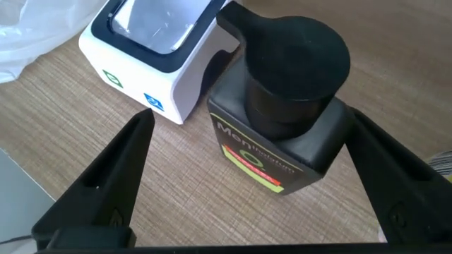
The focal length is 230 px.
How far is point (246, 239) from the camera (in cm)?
17.1
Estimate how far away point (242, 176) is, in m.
0.187
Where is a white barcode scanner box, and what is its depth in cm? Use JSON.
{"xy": [157, 48], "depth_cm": 16.4}
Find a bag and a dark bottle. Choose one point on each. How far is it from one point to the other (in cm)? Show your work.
Bag: pixel (39, 22), depth ≈ 17.9 cm
Dark bottle: pixel (283, 122), depth ≈ 7.6 cm
Offset across the image ≈ 18.2 cm
Depth offset = 17.9 - 7.6 = 10.3 cm
Total distance = √(offset across the image² + depth offset²) = √(18.2² + 10.3²) = 20.9 cm
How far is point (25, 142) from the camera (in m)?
0.204
